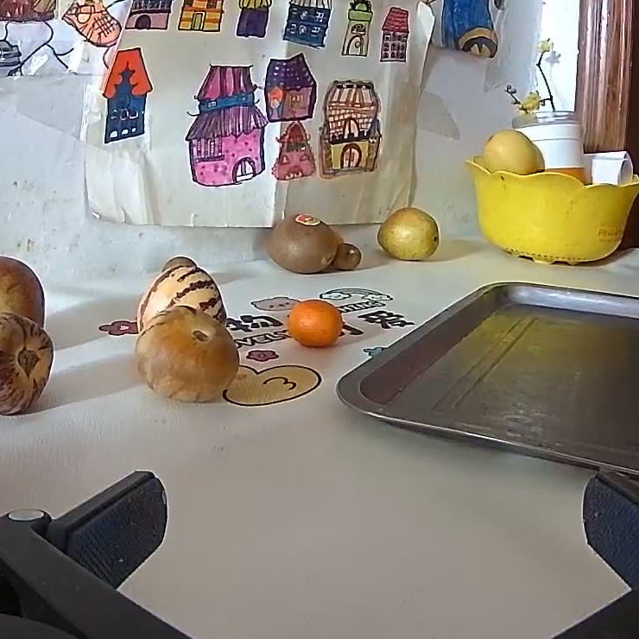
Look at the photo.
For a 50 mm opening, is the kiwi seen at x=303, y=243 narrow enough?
No.

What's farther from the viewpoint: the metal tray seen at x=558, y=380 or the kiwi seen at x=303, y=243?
The kiwi.

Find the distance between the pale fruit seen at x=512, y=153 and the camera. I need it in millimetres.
636 mm.

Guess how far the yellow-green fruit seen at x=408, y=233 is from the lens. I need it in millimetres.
648 mm.

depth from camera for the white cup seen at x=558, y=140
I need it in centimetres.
65.9 cm.

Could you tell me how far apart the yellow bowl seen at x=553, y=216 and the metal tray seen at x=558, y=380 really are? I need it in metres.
0.320 m.

